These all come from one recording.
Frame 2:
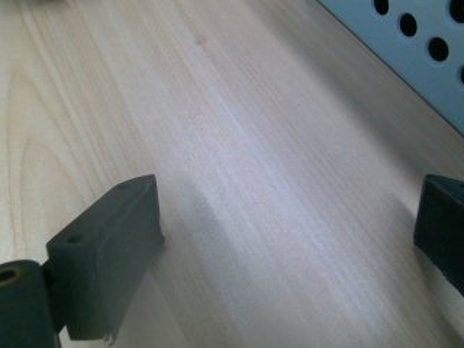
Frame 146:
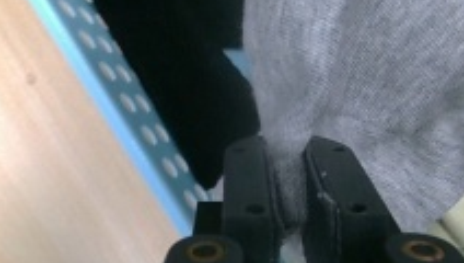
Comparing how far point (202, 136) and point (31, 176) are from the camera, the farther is point (31, 176).
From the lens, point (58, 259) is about 26.7 centimetres away.
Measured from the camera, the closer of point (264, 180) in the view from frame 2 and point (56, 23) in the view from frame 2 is point (264, 180) in the view from frame 2.
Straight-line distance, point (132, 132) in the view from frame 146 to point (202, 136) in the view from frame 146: 5.5 centimetres.
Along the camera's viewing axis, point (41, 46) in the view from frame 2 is 15.5 centimetres out.
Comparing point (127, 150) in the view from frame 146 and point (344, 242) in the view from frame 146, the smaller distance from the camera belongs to point (344, 242) in the view from frame 146.
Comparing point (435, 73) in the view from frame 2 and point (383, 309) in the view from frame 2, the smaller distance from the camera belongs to point (383, 309) in the view from frame 2.
